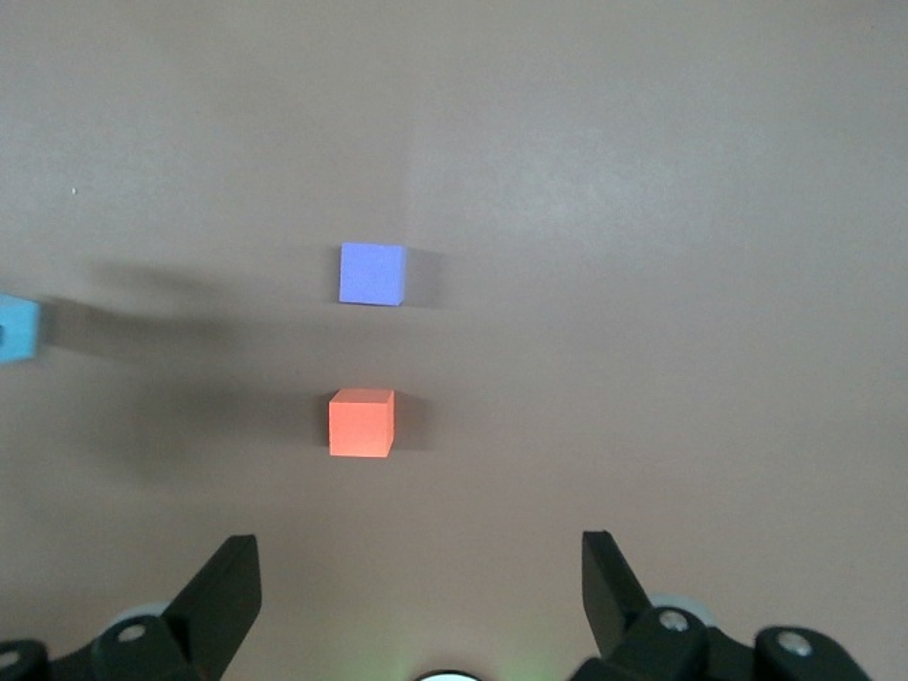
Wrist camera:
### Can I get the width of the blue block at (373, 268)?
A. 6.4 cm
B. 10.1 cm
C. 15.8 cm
A.

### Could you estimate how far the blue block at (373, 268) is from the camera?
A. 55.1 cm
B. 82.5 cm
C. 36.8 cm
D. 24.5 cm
A.

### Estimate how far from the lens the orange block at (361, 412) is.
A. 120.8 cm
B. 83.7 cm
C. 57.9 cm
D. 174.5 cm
C.

